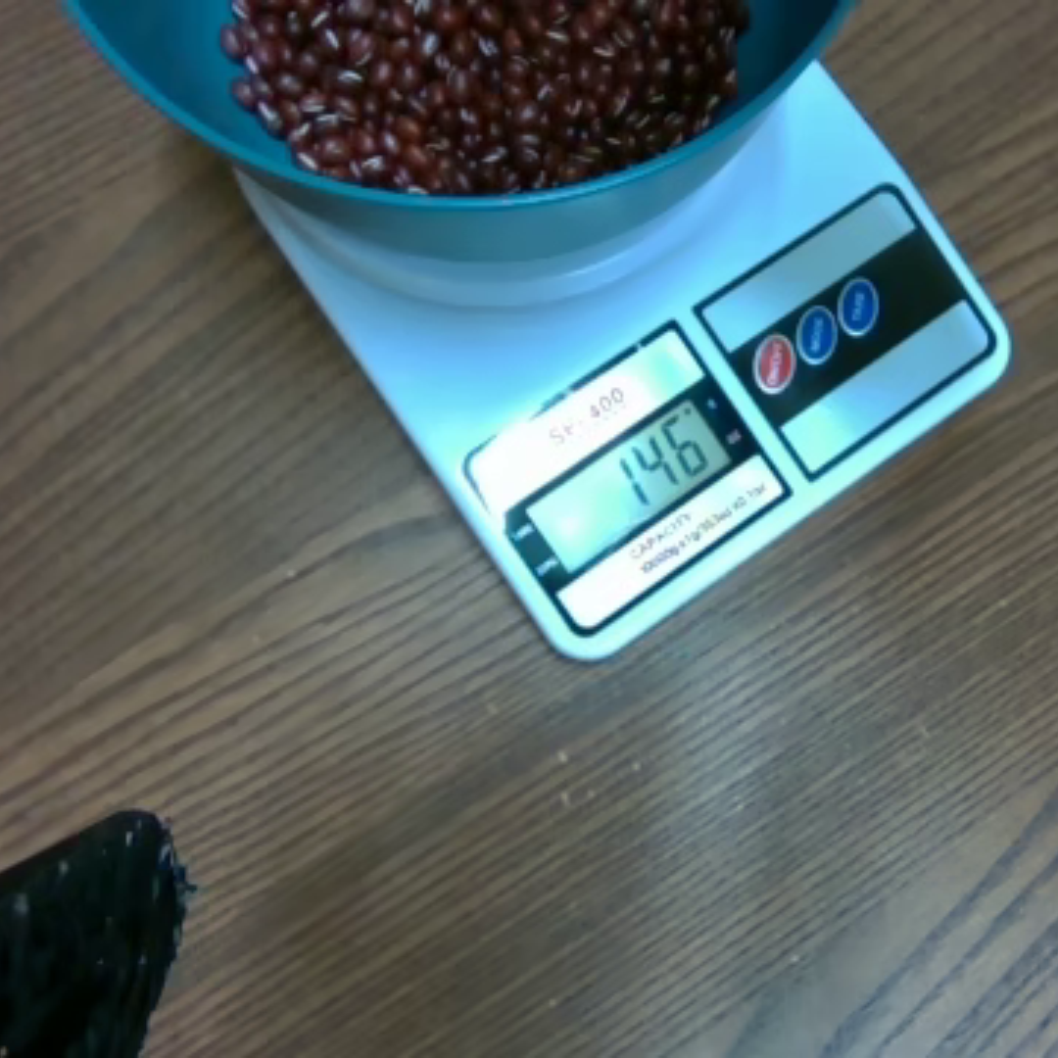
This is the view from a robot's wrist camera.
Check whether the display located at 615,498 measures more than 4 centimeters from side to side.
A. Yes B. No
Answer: B
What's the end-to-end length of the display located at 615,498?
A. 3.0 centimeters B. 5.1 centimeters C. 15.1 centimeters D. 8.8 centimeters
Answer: B
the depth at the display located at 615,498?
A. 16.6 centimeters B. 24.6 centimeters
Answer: B
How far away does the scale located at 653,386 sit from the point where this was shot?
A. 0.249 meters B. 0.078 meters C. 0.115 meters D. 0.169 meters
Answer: A
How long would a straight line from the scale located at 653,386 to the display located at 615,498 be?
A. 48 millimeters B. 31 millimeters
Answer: B
